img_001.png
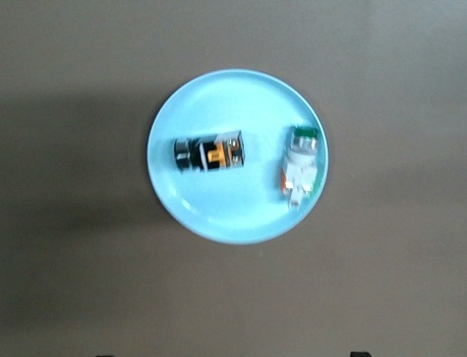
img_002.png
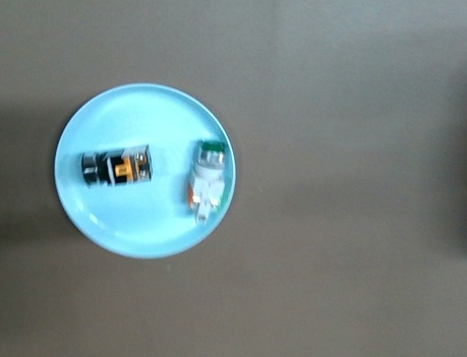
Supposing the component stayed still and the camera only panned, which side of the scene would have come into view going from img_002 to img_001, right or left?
left
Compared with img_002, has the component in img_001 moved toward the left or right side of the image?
right
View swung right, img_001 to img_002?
yes
